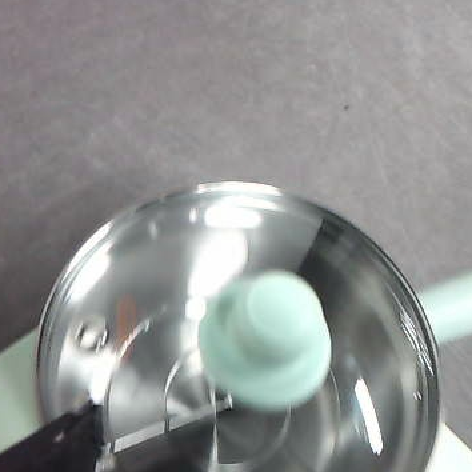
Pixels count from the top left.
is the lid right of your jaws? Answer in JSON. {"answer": false}
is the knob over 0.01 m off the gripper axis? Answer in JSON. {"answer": true}
